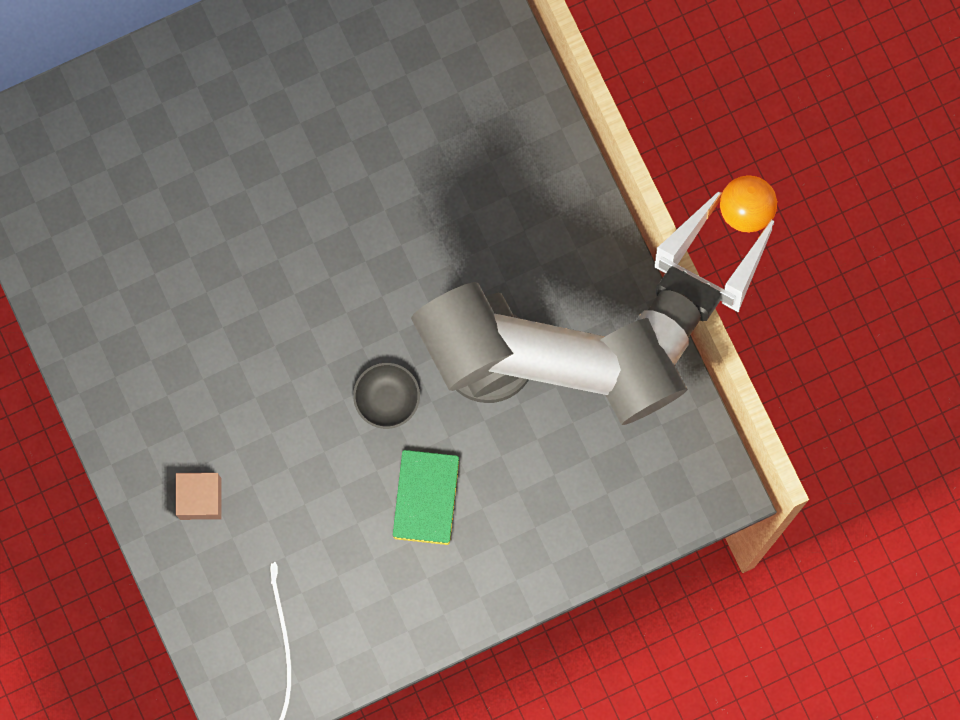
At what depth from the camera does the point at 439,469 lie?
4.037 meters

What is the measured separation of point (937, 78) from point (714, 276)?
47.0 cm

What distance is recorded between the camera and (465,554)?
13.279 feet

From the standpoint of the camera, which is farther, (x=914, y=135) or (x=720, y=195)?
(x=914, y=135)

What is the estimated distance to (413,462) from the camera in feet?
13.250

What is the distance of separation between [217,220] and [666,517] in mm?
697

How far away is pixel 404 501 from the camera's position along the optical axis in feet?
13.224

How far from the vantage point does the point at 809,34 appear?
4.947 metres

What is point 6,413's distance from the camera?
4.860 metres

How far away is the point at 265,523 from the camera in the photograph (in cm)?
405.6

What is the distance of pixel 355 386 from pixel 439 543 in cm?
22.7

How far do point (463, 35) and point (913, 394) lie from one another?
3.567 feet

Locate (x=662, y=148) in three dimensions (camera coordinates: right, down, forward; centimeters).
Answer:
(28.3, -32.8, 492.0)

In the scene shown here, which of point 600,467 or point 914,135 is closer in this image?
point 600,467

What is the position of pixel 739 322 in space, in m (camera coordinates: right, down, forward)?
(0.399, -0.058, 4.874)

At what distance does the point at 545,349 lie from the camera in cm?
383.2

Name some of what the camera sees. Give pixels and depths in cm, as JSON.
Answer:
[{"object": "cube", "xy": [198, 496], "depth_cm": 400.9}]

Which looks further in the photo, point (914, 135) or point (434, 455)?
point (914, 135)
